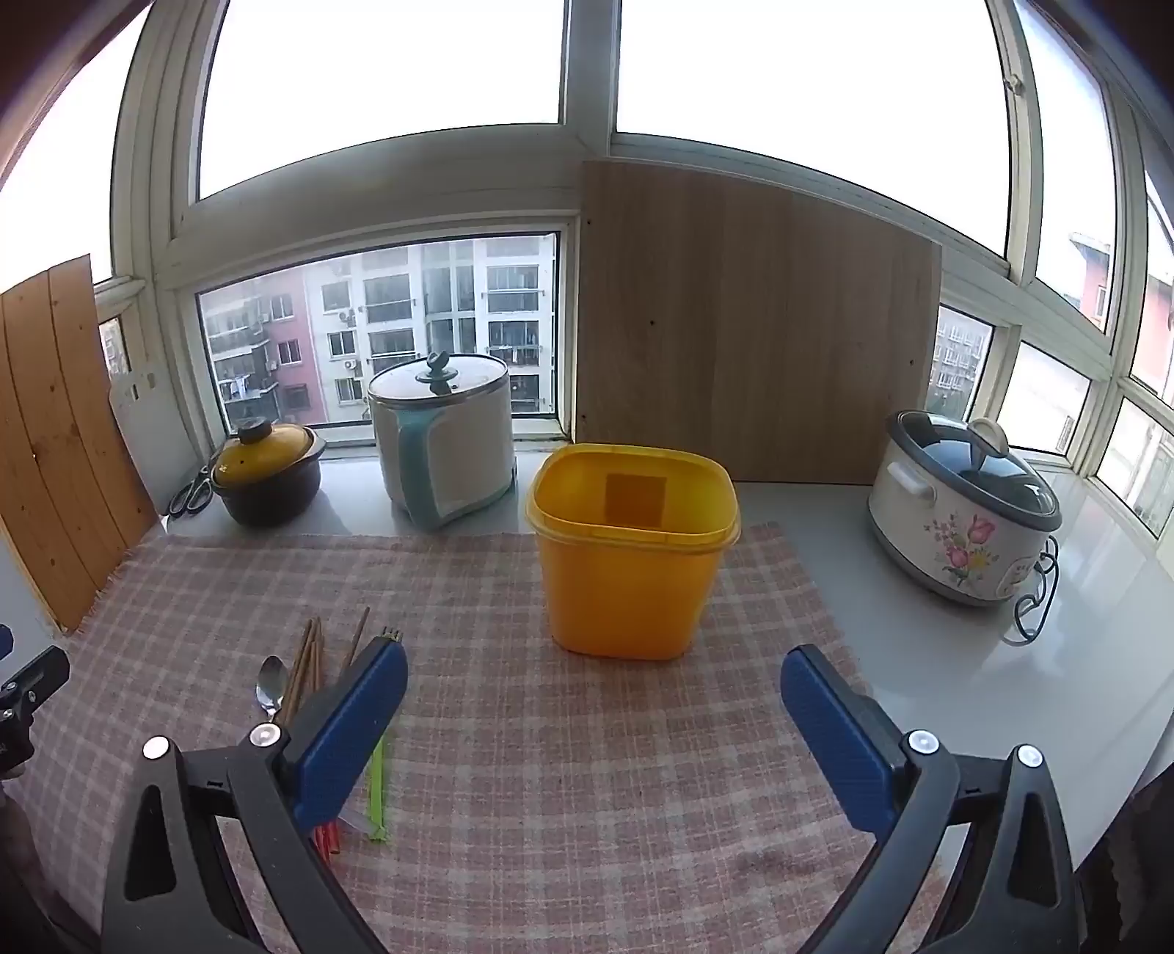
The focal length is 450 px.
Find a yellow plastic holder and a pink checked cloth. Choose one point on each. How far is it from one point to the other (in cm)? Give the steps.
Yellow plastic holder: pixel (650, 544), depth ≈ 27.3 cm
Pink checked cloth: pixel (569, 803), depth ≈ 25.9 cm
Gap across the image ≈ 18.4 cm
Depth gap = 27.3 - 25.9 = 1.4 cm
Straight-line distance = sqrt(gap across the image^2 + depth gap^2) = sqrt(18.4^2 + 1.4^2) = 18.5 cm
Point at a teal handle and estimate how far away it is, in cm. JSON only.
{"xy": [413, 422], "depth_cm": 41.5}
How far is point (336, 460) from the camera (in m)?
0.629
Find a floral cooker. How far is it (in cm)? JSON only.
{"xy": [960, 508], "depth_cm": 35.3}
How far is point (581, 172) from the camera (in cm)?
42.7
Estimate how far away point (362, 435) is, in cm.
65.4
